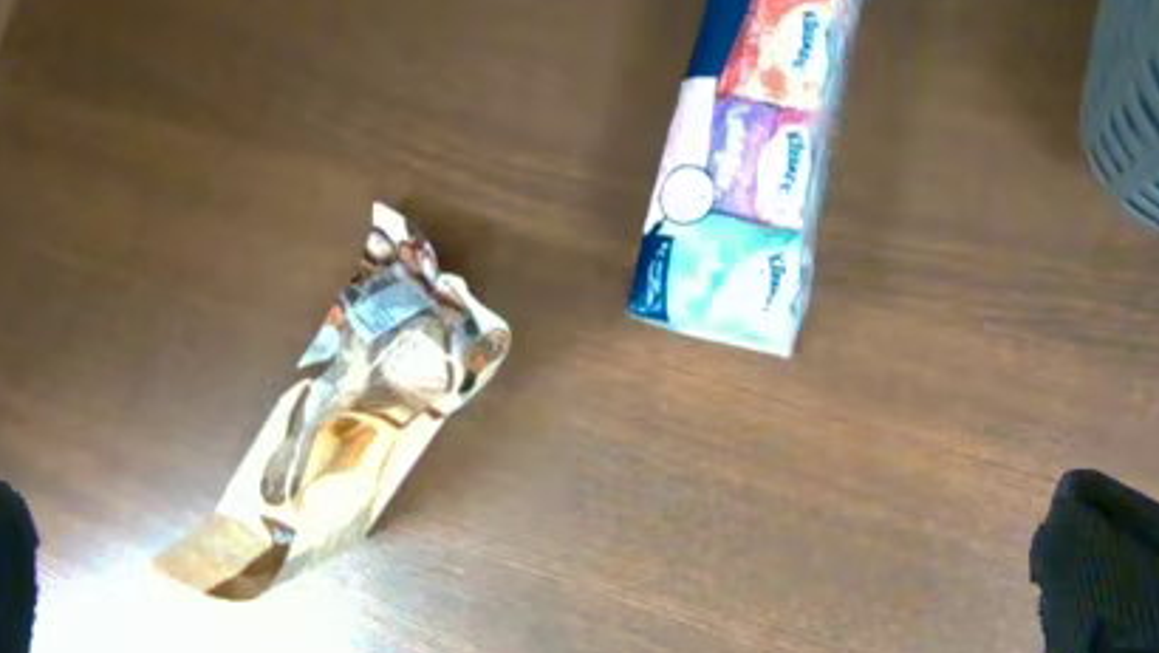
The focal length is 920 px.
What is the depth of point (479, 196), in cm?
50.2
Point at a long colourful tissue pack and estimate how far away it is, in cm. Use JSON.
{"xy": [725, 267], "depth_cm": 39.9}
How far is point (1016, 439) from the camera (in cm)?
41.0
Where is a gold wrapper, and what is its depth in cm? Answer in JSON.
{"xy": [411, 346], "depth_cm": 44.0}
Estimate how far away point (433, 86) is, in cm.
52.4
